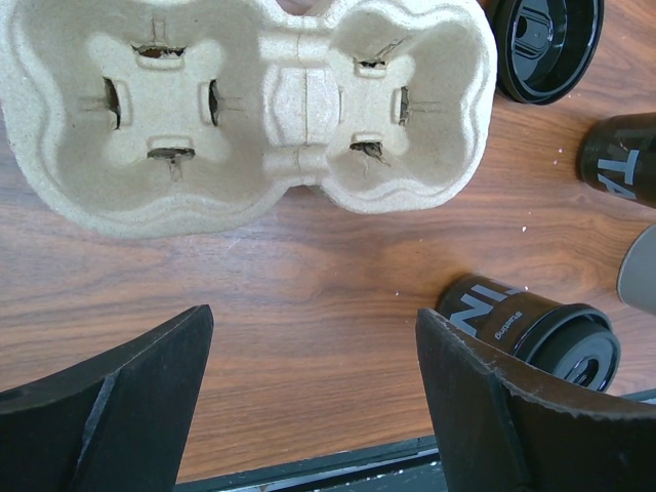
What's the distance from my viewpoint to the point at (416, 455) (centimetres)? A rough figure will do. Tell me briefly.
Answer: Depth: 41 cm.
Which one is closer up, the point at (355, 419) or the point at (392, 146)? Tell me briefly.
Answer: The point at (392, 146) is closest.
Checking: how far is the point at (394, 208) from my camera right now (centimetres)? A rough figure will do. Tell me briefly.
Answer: Maybe 21 cm.
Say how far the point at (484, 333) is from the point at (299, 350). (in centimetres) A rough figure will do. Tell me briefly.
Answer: About 13 cm apart.
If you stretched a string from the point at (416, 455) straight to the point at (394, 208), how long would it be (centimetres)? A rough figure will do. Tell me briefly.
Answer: Best guess: 31 cm.
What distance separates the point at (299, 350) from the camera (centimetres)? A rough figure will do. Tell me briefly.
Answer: It's 30 cm away.
